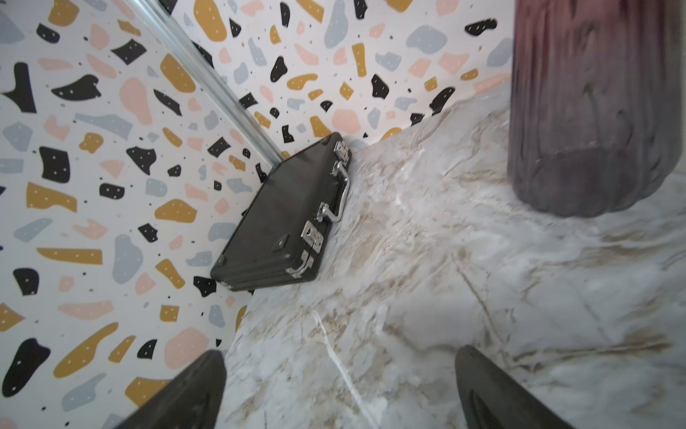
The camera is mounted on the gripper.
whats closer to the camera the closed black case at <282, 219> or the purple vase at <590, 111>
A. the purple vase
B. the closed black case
A.
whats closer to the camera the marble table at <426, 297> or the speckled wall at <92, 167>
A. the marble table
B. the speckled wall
A.
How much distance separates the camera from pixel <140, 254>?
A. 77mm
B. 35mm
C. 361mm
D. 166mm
C.
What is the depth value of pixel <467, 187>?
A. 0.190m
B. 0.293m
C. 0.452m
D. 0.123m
B.
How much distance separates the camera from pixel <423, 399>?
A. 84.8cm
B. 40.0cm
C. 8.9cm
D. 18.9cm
D.
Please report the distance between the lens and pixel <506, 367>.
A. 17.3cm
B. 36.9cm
A.
